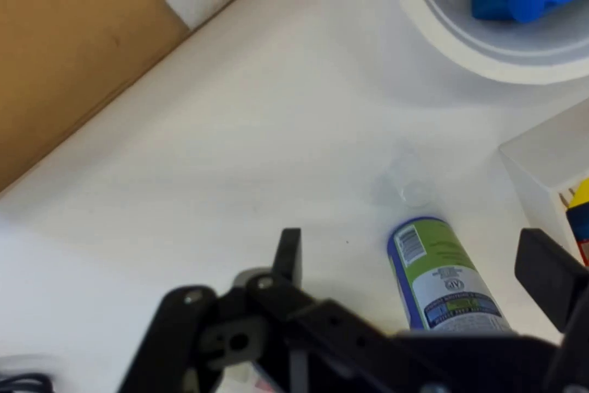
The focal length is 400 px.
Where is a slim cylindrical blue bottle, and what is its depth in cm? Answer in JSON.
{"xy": [450, 273], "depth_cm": 23.1}
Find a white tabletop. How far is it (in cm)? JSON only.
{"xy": [226, 164], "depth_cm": 25.7}
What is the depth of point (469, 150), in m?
0.265
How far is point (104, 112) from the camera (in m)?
0.237
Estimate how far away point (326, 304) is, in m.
0.098
